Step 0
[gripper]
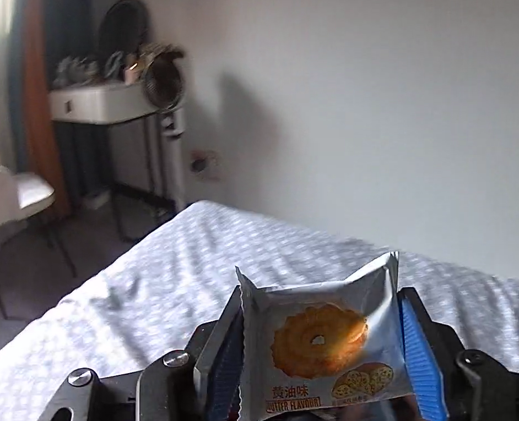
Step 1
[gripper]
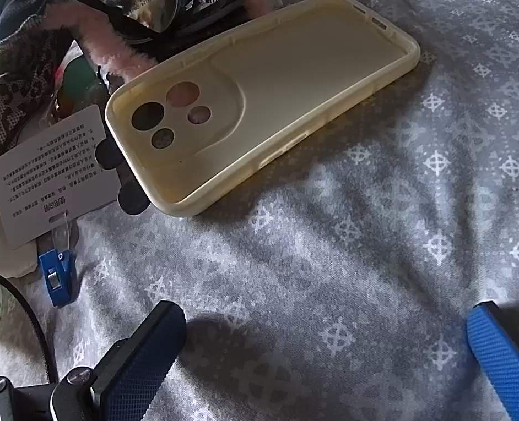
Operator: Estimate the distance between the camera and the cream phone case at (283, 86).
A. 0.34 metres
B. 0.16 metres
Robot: B
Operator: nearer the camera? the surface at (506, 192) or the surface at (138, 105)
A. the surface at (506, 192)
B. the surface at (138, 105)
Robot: A
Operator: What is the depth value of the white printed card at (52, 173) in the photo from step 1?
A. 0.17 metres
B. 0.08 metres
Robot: A
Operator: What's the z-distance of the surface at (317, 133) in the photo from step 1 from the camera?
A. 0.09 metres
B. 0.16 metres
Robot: B
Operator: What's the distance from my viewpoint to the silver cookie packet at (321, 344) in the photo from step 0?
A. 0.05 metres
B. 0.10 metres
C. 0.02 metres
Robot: B
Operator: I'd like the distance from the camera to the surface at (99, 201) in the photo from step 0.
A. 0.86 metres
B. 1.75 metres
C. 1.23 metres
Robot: B
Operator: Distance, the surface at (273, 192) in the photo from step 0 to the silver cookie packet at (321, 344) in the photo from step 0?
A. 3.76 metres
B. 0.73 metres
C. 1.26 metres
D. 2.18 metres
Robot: C
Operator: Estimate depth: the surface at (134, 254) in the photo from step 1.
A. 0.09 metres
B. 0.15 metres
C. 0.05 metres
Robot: B
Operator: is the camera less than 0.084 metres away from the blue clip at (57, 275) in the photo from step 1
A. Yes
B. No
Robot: B
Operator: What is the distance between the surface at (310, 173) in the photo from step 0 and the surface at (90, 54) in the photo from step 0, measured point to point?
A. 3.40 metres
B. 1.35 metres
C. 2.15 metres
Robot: B
